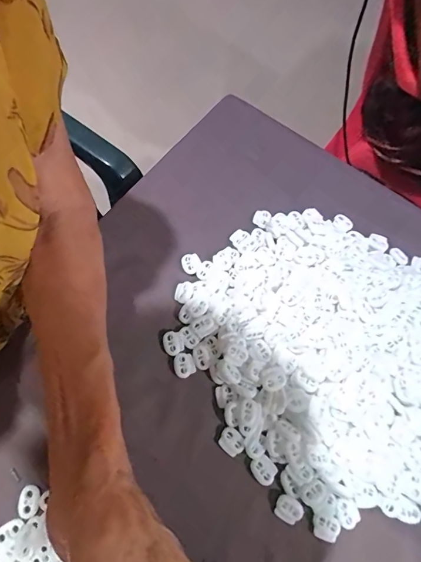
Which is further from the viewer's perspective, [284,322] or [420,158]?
[420,158]

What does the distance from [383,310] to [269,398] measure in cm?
13.9

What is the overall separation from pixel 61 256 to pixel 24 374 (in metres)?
0.129

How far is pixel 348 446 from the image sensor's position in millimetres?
326

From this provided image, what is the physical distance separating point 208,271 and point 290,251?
0.090 metres

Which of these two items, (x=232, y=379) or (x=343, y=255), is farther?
(x=343, y=255)

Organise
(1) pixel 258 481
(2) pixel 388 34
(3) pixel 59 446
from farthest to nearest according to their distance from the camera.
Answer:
(2) pixel 388 34
(1) pixel 258 481
(3) pixel 59 446

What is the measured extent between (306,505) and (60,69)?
373mm

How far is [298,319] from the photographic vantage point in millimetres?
361

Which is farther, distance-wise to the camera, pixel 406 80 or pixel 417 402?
pixel 406 80

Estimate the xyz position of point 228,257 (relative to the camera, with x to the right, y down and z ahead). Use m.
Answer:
(0.018, -0.025, 0.388)

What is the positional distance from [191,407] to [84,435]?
14.7cm

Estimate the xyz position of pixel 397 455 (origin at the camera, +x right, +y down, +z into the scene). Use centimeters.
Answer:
(15.9, 14.8, 33.7)

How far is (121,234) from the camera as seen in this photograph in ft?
1.269

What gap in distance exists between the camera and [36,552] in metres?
0.279

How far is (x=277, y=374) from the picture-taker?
0.337 m

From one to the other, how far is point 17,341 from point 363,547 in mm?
337

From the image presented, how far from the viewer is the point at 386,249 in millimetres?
414

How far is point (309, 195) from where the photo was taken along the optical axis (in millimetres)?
492

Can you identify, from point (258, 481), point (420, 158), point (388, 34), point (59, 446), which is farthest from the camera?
point (420, 158)

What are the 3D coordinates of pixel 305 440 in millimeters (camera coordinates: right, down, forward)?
(79, 133, 326)

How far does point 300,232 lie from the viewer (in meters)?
0.404

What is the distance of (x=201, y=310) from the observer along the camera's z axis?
0.364 m
